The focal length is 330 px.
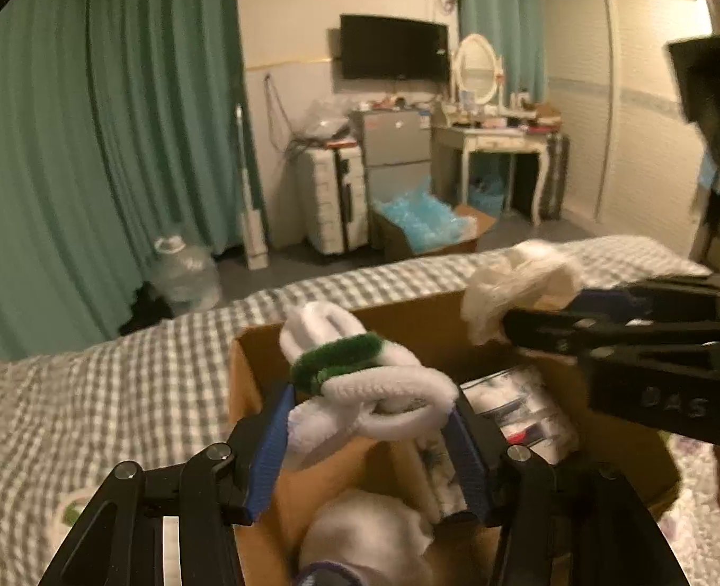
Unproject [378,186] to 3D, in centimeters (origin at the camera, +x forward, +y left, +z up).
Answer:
(163.1, -9.5, 54.8)

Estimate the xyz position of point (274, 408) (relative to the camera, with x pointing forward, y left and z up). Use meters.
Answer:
(0.096, 0.027, -0.036)

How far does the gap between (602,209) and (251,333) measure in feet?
8.287

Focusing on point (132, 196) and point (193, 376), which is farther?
point (132, 196)

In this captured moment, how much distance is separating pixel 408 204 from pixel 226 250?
1265 mm

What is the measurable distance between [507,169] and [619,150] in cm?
87.8

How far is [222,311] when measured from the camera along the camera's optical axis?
0.366m

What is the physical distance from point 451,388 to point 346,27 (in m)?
1.984

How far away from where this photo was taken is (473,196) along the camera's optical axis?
1836 millimetres

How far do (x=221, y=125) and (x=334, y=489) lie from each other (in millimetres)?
1914

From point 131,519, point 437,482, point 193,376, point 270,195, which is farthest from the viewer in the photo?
point 270,195

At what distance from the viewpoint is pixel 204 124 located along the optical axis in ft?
5.027

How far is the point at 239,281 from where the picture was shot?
1.714m

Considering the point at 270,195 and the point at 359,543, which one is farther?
the point at 270,195

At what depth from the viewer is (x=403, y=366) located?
0.107 metres

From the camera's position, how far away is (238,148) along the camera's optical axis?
65.24 inches

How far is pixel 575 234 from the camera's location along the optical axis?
192.8 cm

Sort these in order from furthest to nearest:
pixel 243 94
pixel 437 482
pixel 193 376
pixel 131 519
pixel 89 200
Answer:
pixel 243 94
pixel 89 200
pixel 193 376
pixel 437 482
pixel 131 519

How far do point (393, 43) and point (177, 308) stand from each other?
1837mm

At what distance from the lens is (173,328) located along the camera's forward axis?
1.137ft

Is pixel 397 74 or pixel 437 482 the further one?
pixel 397 74

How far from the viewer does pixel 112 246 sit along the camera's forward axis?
53.59 inches

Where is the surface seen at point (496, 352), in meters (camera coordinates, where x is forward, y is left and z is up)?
(0.235, -0.106, -0.045)
